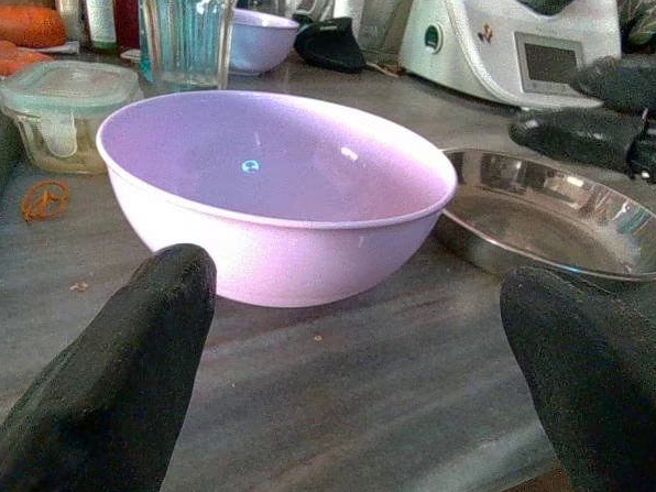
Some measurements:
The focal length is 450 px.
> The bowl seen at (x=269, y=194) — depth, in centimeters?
24.3 cm
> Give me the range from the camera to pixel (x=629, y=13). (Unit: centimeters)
78.5 cm
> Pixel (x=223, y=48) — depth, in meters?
0.358 m
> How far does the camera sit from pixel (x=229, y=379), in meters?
0.157 m
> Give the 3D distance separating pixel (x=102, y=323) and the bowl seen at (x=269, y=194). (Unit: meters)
0.179 m
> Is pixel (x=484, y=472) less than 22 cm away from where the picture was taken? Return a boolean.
true
